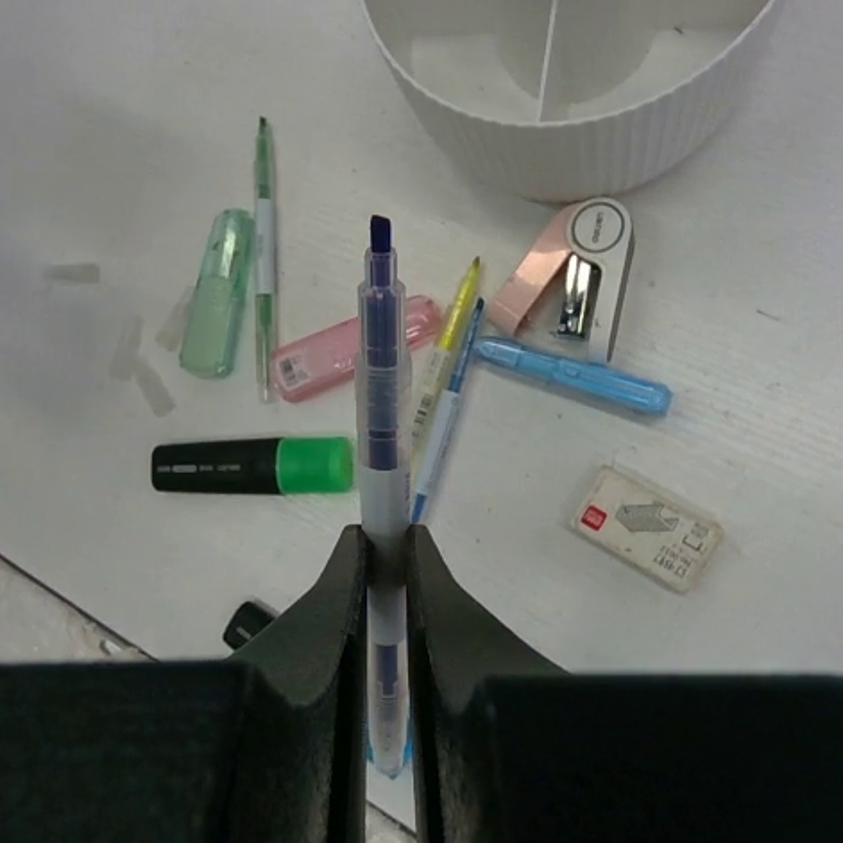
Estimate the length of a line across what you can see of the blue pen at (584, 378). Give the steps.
True size ≈ 8.3 cm
Opposite edges: (476, 345), (670, 404)
Size in pixels = √((670 − 476)² + (404 − 345)²) = 203 px
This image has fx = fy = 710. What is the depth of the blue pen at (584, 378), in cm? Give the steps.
Depth = focal length × true size ÷ size in pixels = 710 × 8.3 ÷ 203 = 29.0 cm
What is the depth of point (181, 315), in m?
0.367
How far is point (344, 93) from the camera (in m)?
0.347
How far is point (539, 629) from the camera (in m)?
0.308
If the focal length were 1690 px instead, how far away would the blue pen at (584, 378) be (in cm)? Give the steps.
Depth = focal length × true size ÷ size in pixels = 1690 × 8.3 ÷ 203 = 69.1 cm
